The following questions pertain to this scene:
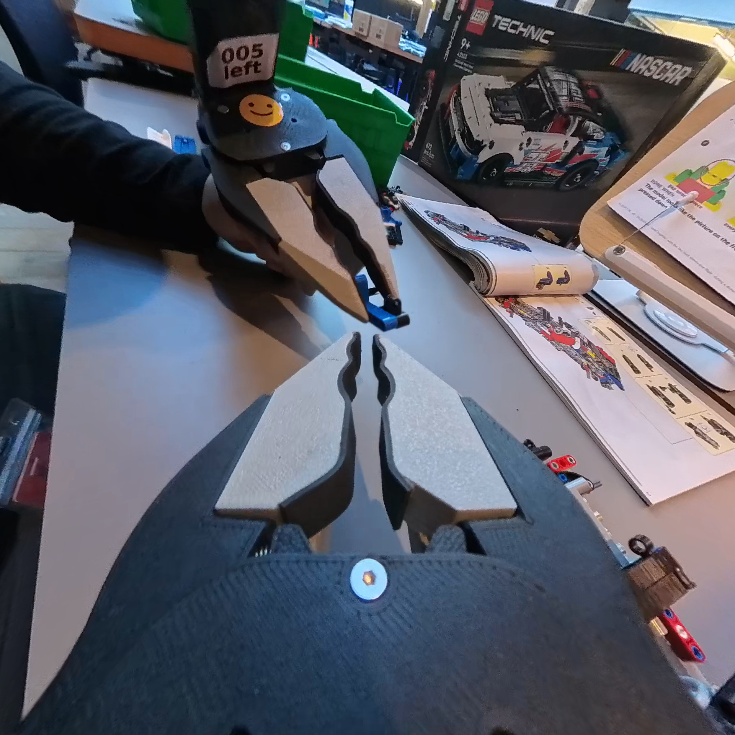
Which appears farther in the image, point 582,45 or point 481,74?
point 481,74

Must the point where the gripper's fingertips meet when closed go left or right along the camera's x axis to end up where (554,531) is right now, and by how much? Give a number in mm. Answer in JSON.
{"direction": "right", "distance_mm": 37}

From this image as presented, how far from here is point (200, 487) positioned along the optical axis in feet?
0.223

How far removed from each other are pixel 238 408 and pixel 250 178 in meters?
0.135

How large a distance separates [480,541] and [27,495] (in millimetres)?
261

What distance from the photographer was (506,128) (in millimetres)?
540

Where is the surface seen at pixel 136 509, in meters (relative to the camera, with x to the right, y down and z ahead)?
(-0.108, 0.066, 0.144)

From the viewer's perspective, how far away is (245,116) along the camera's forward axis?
0.184 m

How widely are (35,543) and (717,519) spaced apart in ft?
1.476

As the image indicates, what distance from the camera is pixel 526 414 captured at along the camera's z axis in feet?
0.843

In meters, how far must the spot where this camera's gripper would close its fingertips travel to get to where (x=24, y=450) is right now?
0.250

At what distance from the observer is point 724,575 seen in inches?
8.10

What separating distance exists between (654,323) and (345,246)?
0.502 metres

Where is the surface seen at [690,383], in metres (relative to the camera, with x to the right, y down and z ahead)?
(0.387, 0.019, 0.370)

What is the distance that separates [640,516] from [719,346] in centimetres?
41.8

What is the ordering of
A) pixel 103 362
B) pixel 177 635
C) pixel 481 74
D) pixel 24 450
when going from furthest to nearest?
1. pixel 481 74
2. pixel 24 450
3. pixel 103 362
4. pixel 177 635

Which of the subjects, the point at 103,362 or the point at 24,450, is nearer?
the point at 103,362

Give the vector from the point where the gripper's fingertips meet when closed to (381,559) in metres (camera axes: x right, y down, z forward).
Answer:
(0.003, 0.047, -0.100)

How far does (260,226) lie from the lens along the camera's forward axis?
0.169m

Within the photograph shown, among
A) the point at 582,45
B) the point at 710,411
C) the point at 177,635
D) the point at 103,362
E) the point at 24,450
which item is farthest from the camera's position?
the point at 582,45

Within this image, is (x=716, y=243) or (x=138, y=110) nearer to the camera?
(x=716, y=243)

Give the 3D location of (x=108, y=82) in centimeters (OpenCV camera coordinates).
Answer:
(-43.0, -47.4, 51.2)

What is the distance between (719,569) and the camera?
0.208m

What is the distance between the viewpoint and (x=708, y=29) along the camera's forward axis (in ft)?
13.358

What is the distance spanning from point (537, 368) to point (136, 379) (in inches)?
12.90

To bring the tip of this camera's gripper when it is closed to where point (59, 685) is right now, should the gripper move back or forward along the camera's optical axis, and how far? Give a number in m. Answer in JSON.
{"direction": "back", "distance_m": 0.111}

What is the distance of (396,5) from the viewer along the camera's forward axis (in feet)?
12.406
